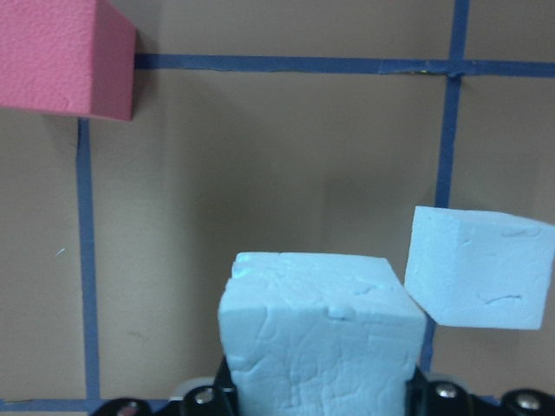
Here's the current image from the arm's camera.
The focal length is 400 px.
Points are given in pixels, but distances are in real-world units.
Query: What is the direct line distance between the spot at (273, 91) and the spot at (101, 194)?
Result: Roughly 13.5cm.
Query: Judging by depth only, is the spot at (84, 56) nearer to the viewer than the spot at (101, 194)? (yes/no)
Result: Yes
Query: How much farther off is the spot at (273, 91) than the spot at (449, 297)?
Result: It's 3.9cm farther away.
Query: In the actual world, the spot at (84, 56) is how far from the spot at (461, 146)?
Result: 23.5cm
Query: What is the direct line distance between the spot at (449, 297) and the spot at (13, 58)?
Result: Just about 26.2cm.
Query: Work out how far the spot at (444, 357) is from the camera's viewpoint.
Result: I'd say 29.5cm.
